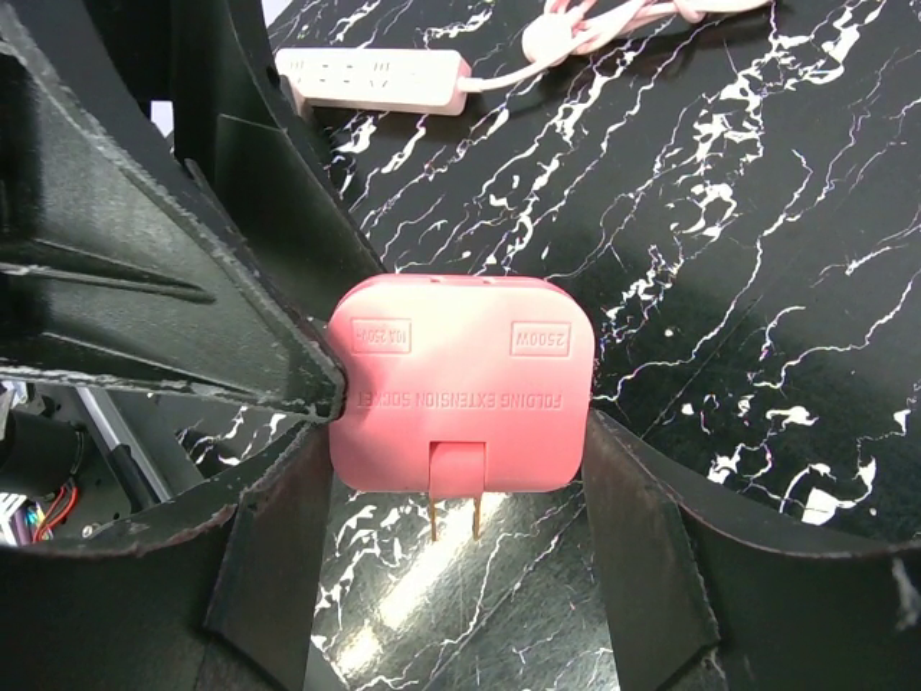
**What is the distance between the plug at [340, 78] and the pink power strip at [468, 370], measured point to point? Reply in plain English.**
The segment joining the plug at [340, 78] and the pink power strip at [468, 370] has a length of 44.6 cm.

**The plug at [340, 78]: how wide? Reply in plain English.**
The plug at [340, 78] has a width of 4.8 cm.

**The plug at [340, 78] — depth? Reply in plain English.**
The plug at [340, 78] has a depth from the camera of 49.1 cm.

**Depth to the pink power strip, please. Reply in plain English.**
The pink power strip sits 13.4 cm from the camera.

